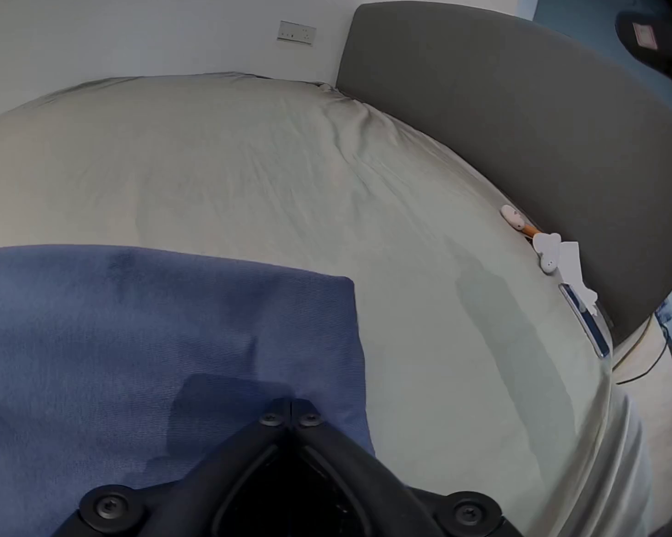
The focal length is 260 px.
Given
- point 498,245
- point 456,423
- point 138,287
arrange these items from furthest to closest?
point 498,245 > point 456,423 > point 138,287

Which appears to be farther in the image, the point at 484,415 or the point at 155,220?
the point at 155,220

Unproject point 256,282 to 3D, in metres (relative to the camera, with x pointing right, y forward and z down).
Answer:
(-0.041, 0.132, 0.007)

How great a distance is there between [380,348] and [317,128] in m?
0.42

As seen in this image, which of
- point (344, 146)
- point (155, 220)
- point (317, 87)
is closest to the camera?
point (155, 220)

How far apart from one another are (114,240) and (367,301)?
185 millimetres

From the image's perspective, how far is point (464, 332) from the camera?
0.621ft

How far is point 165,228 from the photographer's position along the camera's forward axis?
6.33 inches

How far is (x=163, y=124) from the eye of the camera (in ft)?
1.00

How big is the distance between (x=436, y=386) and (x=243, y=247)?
0.16 m

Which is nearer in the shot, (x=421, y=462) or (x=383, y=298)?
(x=421, y=462)

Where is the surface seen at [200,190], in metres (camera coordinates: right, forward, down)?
(-0.117, 0.205, -0.071)

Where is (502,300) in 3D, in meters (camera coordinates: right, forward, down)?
(0.177, 0.241, 0.030)

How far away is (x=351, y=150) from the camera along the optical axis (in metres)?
0.39

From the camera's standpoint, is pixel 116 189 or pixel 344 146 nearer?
pixel 116 189

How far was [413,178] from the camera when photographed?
1.275 feet

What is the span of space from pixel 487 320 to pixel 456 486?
145mm

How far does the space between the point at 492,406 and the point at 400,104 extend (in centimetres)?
95.8

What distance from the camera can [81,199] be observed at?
0.15 meters

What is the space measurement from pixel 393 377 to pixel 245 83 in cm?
100.4

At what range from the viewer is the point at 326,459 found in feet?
0.21

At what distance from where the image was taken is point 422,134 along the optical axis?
29.70 inches

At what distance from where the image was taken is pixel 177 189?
0.20 m
